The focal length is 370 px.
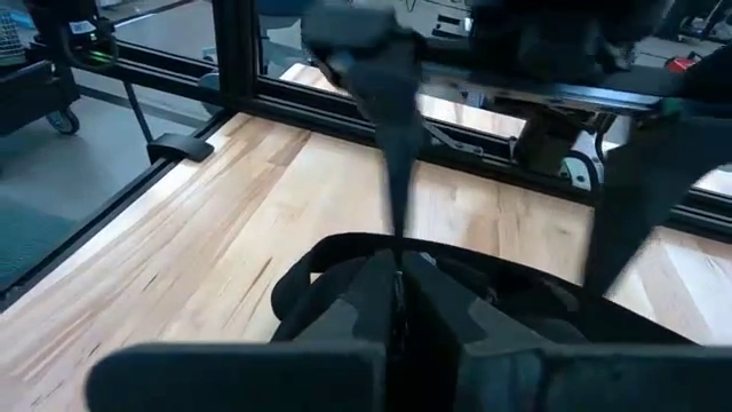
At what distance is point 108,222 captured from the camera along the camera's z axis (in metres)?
0.30

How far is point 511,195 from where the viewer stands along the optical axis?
0.41m

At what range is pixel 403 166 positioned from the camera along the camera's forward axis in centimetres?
14.2

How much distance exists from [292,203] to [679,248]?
0.41 m

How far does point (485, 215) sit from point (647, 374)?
35.4 centimetres

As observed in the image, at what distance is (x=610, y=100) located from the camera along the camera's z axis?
0.469 ft

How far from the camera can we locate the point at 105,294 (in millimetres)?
249

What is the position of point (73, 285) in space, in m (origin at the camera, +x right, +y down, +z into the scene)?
(-0.200, 0.054, 0.251)

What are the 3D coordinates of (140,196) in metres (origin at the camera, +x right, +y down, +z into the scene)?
(-0.200, -0.010, 0.327)

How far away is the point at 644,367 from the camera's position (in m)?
0.03

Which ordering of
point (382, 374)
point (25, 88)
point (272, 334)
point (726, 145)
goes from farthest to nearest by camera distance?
point (25, 88) → point (272, 334) → point (726, 145) → point (382, 374)

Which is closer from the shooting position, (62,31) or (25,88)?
(62,31)

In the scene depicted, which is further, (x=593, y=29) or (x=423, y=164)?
(x=423, y=164)

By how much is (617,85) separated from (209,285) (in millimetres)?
264

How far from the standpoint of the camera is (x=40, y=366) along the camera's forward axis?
0.682ft

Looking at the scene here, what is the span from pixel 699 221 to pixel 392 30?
46.5 centimetres

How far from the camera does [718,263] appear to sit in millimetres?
382
